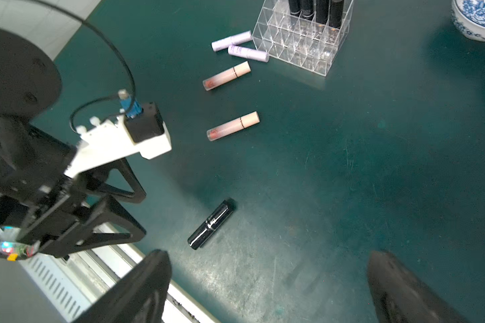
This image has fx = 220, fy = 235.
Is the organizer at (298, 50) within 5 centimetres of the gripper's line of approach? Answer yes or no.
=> No
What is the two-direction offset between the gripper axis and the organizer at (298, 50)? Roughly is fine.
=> You'd move 6 centimetres right and 4 centimetres up.
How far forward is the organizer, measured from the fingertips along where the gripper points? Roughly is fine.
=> About 37 centimetres, forward only.
